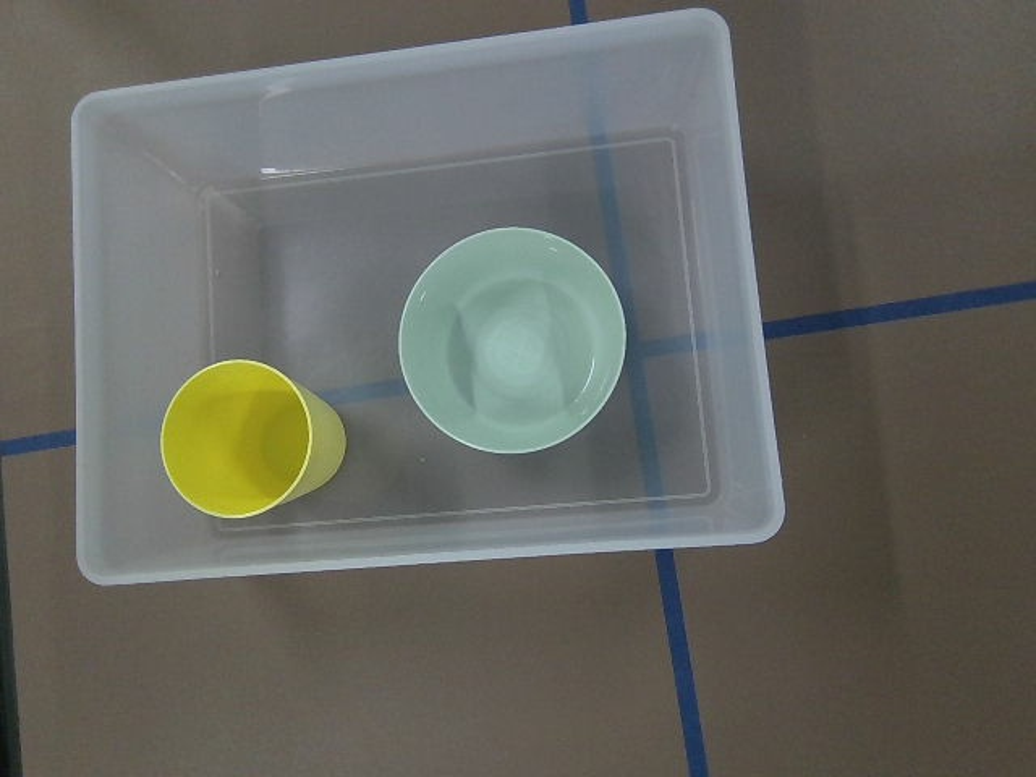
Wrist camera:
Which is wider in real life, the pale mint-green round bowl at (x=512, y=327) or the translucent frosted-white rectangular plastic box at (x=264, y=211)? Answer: the translucent frosted-white rectangular plastic box
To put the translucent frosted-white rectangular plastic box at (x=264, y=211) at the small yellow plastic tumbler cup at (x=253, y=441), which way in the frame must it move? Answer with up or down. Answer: down
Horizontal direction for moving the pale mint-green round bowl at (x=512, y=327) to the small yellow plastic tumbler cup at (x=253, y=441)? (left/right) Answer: left
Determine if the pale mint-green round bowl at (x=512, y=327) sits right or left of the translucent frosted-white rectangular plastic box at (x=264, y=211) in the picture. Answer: right
